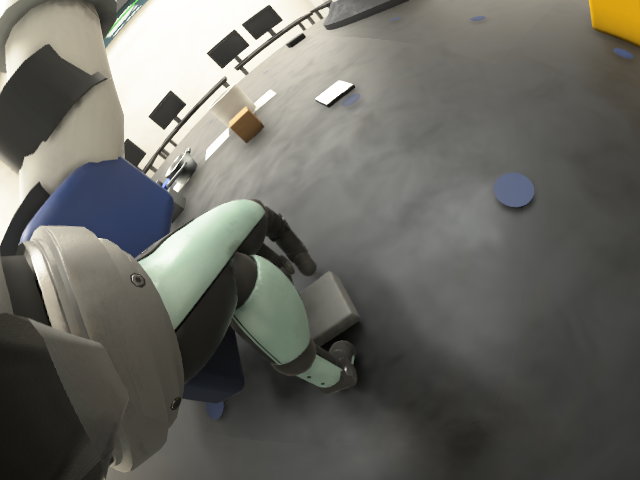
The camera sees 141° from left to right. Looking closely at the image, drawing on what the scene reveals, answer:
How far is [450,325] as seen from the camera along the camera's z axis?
130mm

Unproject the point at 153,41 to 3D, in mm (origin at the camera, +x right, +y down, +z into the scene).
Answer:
(-2854, -3403, 2863)

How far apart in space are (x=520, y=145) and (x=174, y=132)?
3215 millimetres

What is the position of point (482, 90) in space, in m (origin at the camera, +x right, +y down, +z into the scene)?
(0.166, -0.153, 0.198)

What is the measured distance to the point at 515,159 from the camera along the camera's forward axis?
0.489 ft

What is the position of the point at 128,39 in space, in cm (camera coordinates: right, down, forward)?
(-329.2, -344.6, 261.9)

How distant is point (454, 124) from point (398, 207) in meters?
0.102

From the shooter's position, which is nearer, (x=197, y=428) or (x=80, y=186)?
(x=80, y=186)

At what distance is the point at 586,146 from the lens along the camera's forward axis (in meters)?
0.112

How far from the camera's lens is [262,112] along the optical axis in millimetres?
546

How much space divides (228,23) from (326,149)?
489.7 cm

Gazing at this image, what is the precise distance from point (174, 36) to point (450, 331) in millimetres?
5206

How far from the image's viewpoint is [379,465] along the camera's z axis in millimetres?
106

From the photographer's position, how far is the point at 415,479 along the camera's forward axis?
0.299ft

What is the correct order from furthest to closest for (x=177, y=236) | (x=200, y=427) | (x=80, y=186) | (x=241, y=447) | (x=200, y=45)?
(x=200, y=45), (x=200, y=427), (x=241, y=447), (x=80, y=186), (x=177, y=236)

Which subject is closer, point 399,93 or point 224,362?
point 224,362

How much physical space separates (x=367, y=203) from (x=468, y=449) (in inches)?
7.56

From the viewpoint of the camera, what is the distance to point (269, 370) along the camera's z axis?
18.5 centimetres

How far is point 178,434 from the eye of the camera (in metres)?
0.200

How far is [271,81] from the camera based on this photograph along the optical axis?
706 millimetres

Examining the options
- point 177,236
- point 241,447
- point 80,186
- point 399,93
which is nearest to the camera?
point 177,236

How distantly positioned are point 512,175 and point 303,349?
173mm

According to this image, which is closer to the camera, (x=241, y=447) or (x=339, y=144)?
(x=241, y=447)
